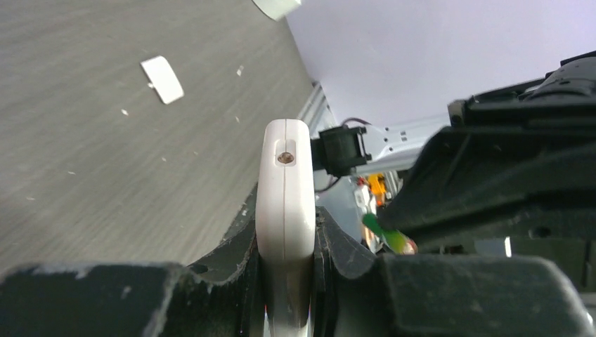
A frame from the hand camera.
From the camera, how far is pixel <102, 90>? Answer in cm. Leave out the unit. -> 28.4
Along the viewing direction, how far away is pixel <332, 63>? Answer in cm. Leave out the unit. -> 78.0
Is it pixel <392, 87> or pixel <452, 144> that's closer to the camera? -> pixel <452, 144>
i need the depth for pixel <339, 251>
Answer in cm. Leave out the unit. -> 8.4
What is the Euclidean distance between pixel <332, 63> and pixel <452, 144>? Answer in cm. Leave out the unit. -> 64.1
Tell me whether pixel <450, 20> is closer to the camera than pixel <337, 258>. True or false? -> false
